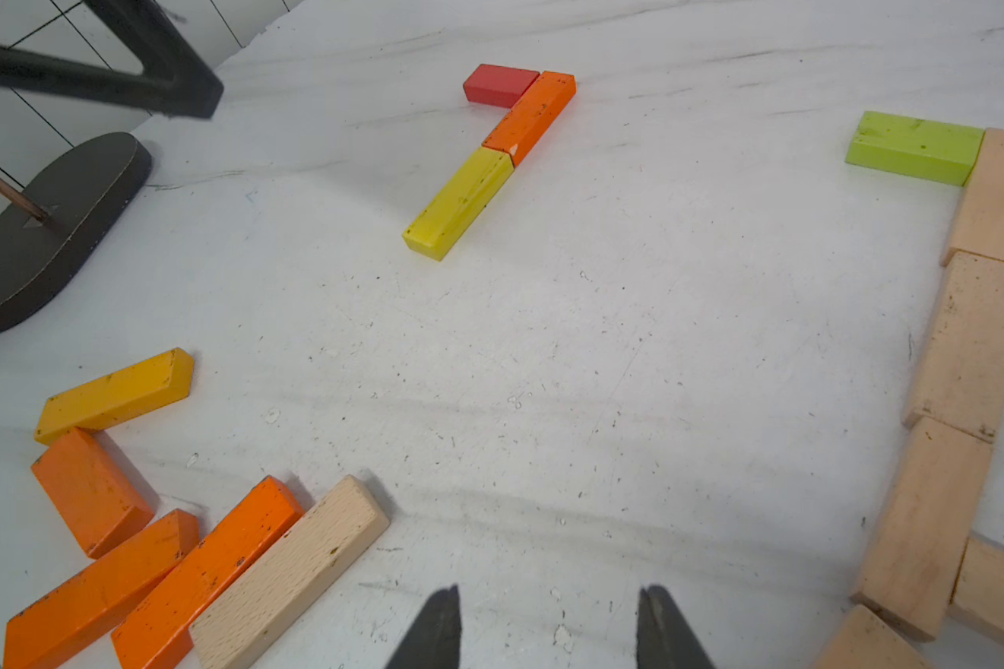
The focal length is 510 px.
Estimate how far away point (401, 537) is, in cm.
24.2
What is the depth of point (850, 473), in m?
0.215
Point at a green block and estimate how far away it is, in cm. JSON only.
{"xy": [899, 144], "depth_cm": 28.8}
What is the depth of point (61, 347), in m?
0.374
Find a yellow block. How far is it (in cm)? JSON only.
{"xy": [150, 385], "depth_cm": 31.1}
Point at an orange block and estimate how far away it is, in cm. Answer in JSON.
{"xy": [154, 642], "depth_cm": 22.6}
